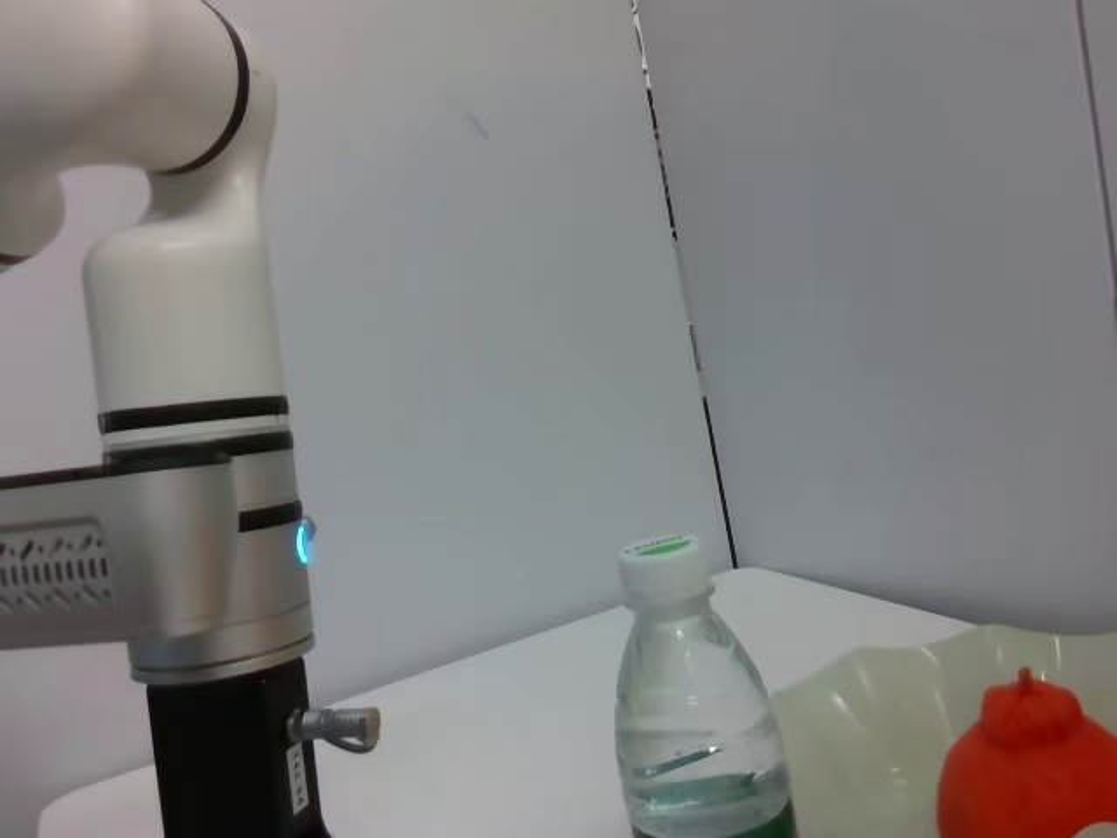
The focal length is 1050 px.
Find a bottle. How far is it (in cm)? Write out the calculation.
Pixel: (695, 699)
Edge pixels: (617, 703), (761, 682)
Span in the image = √((761 − 617)² + (703 − 682)²) = 146 px
True span ≈ 5.1 cm
Depth = focal length × true span / span in the image = 1050 × 5.1 / 146 = 36.7 cm
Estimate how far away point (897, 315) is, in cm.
73.5
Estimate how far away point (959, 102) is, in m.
0.65
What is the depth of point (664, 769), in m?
0.36
